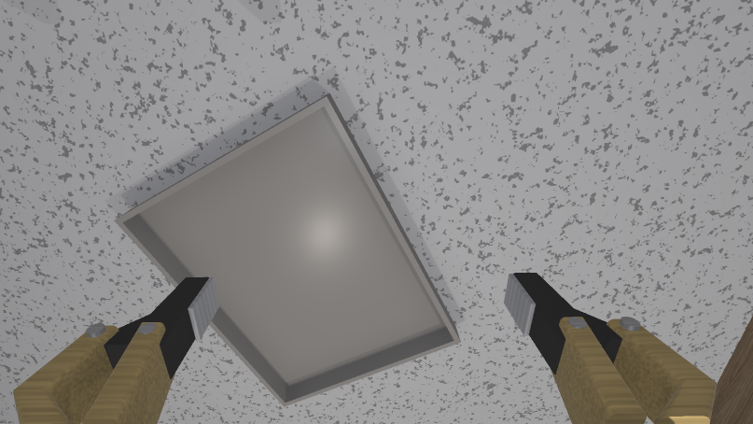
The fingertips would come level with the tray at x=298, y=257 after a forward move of 203 mm.
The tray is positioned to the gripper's left.
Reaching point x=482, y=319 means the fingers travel 138 mm right, 179 mm down and 204 mm forward.
